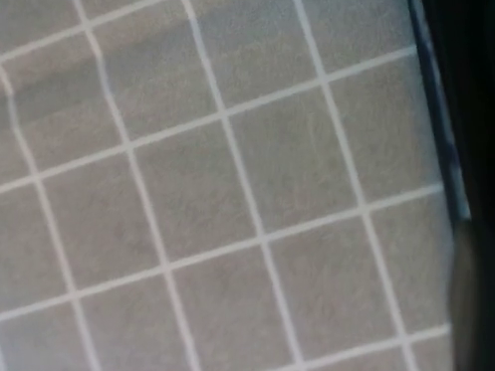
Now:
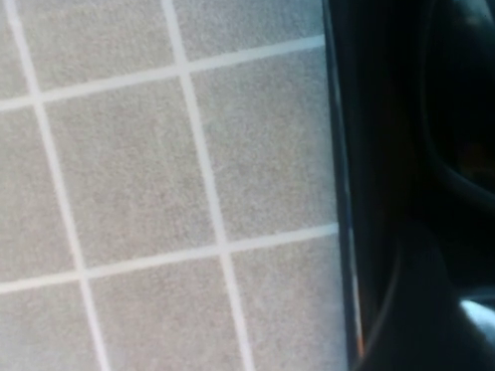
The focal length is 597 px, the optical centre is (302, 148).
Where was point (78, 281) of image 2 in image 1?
[260, 245]
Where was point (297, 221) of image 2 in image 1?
[417, 183]
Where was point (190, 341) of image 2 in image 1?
[346, 283]
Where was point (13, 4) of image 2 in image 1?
[203, 51]
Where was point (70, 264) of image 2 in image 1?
[253, 232]
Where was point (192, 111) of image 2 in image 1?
[332, 110]
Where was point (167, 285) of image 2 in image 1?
[325, 241]
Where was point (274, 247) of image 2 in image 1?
[402, 204]
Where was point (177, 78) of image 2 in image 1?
[320, 87]
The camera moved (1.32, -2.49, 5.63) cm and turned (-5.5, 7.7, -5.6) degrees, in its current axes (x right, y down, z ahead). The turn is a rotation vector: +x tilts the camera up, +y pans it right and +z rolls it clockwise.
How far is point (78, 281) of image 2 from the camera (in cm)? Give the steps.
Same point in image 1: (260, 245)
Lens distortion: small
Without the rotation = (260, 245) rotated by (5.5, -7.7, 5.6) degrees = (172, 180)
Parallax in y = 180 - 281 = -101 px
Pixels from centre = 180 - 148 = 32 px
Depth = (focal length · move down - pixels from centre · move ahead) / parallax = (597 · (-2.49) - 32 · 5.63) / (-101) = (-1486.53 - 180.16) / (-101) = -1666.69 / (-101) = 16.5 cm
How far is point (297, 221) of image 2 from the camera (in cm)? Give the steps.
Same point in image 1: (417, 183)
Lens distortion: small
Without the rotation = (417, 183) rotated by (5.5, -7.7, 5.6) degrees = (334, 133)
Parallax in y = 133 - 221 = -88 px
Pixels from centre = 133 - 148 = -15 px
Depth = (focal length · move down - pixels from centre · move ahead) / parallax = (597 · (-2.49) - (-15) · 5.63) / (-88) = (-1486.53 - (-84.45)) / (-88) = -1402.08 / (-88) = 15.9 cm
